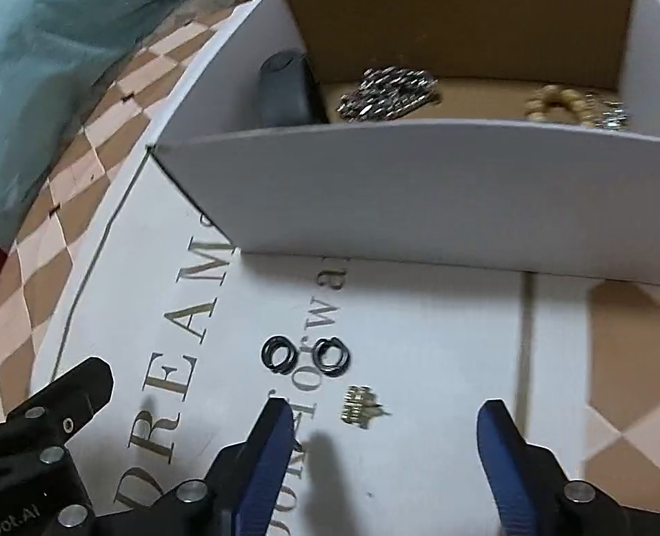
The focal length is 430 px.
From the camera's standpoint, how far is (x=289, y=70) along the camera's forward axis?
0.152 meters

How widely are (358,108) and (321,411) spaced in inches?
5.69

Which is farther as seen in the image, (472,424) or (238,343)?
(238,343)

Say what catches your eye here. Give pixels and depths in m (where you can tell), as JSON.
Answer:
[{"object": "dark band", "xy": [270, 354]}, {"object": "white cardboard box", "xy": [456, 197], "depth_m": 0.116}, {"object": "silver chain", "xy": [387, 97]}, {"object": "wooden bead bracelet", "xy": [556, 98]}]

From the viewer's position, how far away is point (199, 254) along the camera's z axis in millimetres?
194

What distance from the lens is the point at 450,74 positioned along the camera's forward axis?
0.655ft

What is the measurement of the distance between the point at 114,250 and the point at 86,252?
2.9cm

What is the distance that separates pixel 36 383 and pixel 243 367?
0.469 feet

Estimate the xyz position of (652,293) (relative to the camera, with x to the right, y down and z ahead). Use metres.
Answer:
(0.115, 0.007, 0.121)

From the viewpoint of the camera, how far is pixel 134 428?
0.160 meters

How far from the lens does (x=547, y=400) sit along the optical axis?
0.117 m

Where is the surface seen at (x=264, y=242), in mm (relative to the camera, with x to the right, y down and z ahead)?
(-26, -10, 169)

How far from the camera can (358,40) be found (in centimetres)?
19.8

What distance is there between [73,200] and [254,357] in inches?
8.22

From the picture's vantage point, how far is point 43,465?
0.083 metres

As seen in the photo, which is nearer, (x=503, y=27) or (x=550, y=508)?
(x=550, y=508)

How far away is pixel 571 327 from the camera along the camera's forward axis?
0.126m
